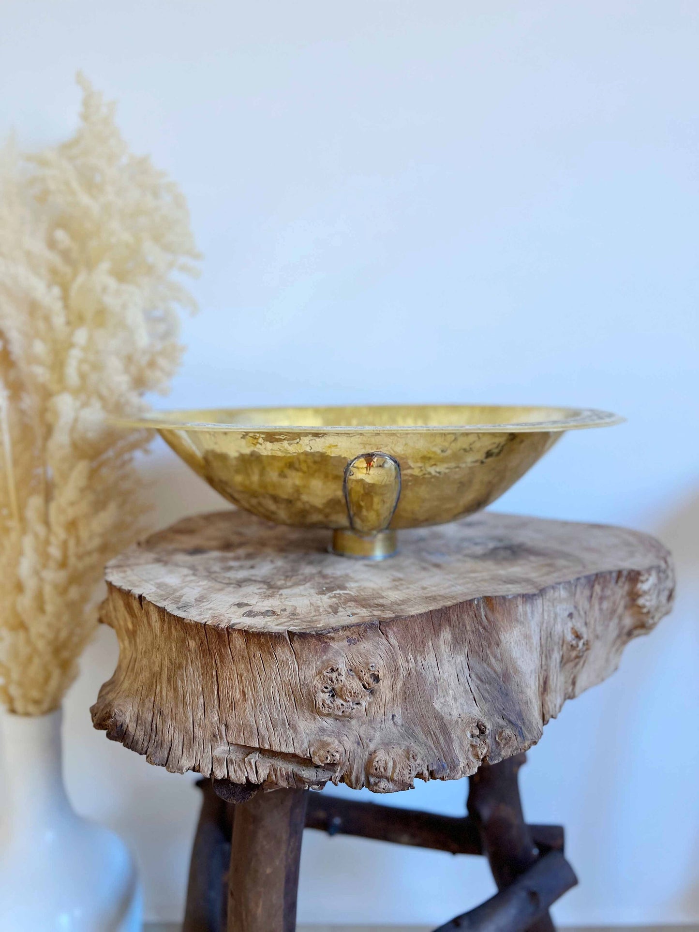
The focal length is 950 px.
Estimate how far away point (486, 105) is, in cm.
106.9
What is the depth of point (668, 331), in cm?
108.7
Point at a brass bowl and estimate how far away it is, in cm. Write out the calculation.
Pixel: (366, 460)
Edge pixels: (124, 423), (620, 420)
Size in pixels = √((620 - 124)² + (423 - 420)²) = 496 px
True size ≈ 39.3 cm
Distance from the camera = focal length × true size / size in pixels = 950 × 39.3 / 496 = 75.3 cm
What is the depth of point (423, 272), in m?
1.104
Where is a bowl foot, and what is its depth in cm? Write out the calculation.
Pixel: (364, 544)
Edge pixels: (331, 544), (397, 545)
Size in pixels = √((397 - 331)² + (545 - 544)²) = 66 px
True size ≈ 5.9 cm
Distance from the camera = focal length × true size / size in pixels = 950 × 5.9 / 66 = 84.9 cm
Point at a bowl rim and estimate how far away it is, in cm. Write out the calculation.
Pixel: (316, 430)
Edge pixels: (107, 419), (625, 419)
Size in pixels = 625 - 107 = 518 px
True size ≈ 40.4 cm
Distance from the camera = focal length × true size / size in pixels = 950 × 40.4 / 518 = 74.1 cm
